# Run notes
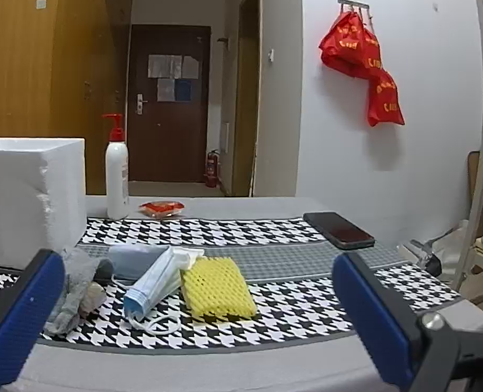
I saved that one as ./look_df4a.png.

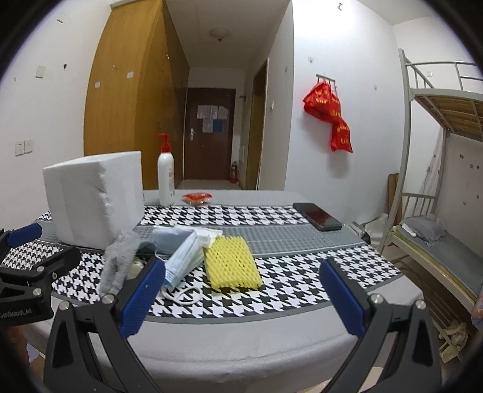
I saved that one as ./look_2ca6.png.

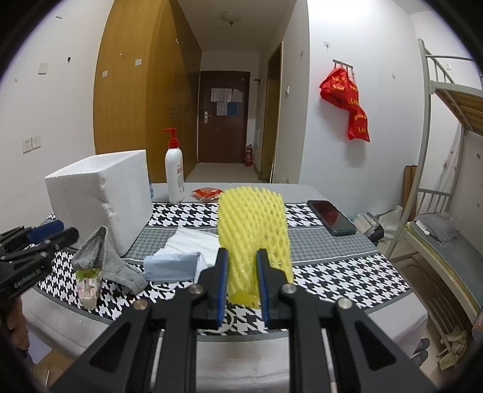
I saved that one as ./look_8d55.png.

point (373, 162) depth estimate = 1.373 metres
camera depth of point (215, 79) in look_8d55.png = 3.134 metres
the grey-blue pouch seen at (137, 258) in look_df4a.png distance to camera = 0.362 metres
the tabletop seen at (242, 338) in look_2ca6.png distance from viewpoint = 0.156 metres
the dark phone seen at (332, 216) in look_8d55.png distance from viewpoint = 0.429 metres
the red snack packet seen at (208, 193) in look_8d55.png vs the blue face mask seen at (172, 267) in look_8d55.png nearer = the blue face mask
